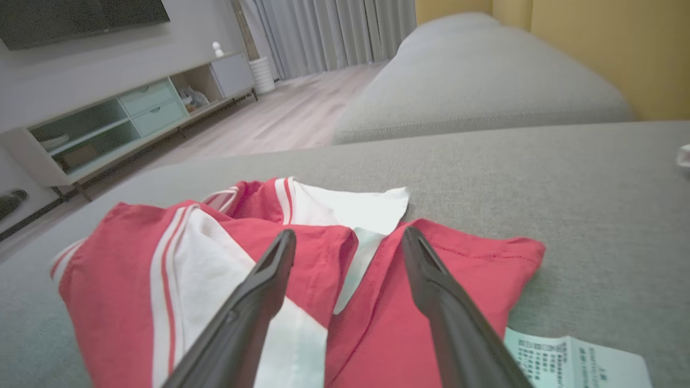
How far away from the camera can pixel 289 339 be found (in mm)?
122

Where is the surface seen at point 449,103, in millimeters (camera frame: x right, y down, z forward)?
(195, -209, 494)

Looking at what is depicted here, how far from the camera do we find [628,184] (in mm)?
187

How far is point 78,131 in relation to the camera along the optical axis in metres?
1.611

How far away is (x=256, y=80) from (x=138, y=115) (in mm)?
1541

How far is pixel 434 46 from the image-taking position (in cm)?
94.2

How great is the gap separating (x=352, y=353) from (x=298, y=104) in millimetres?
2463

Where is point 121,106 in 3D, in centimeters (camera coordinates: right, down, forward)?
(-147.1, -71.3, 169.4)

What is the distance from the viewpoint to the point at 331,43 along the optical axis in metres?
3.304

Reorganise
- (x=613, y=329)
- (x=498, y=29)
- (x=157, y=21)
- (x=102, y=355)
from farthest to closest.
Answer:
(x=157, y=21)
(x=498, y=29)
(x=102, y=355)
(x=613, y=329)

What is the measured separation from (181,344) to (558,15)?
3.976 feet

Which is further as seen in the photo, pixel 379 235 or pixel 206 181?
pixel 206 181

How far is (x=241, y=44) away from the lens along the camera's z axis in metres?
3.062

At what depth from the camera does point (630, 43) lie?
1.442ft

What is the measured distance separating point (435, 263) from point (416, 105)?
1.655 ft

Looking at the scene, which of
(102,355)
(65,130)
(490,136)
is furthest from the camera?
(65,130)

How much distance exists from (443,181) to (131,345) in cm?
24.8

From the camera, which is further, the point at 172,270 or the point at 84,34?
the point at 84,34

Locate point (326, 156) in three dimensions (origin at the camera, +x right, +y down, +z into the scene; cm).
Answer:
(-2.5, -7.9, 35.5)

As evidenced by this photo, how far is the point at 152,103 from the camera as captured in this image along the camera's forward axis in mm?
1873

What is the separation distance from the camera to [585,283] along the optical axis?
0.450 ft

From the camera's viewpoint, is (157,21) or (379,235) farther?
(157,21)

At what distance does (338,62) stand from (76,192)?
119.14 inches
